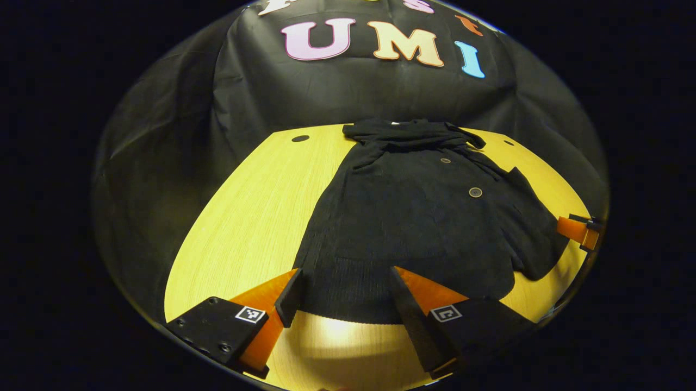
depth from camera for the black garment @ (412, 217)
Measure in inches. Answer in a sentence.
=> From the lens, the black garment @ (412, 217) is about 7.2 in away.
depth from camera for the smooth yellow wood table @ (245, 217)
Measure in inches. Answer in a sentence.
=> From the lens, the smooth yellow wood table @ (245, 217) is about 7.9 in away.
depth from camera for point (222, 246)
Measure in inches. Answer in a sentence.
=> From the lens, point (222, 246) is about 6.4 in away.
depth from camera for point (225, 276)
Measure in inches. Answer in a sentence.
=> From the lens, point (225, 276) is about 5.1 in away.
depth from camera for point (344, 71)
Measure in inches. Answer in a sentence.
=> From the lens, point (344, 71) is about 19.7 in away.
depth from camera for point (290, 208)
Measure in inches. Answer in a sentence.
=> From the lens, point (290, 208) is about 8.2 in away.
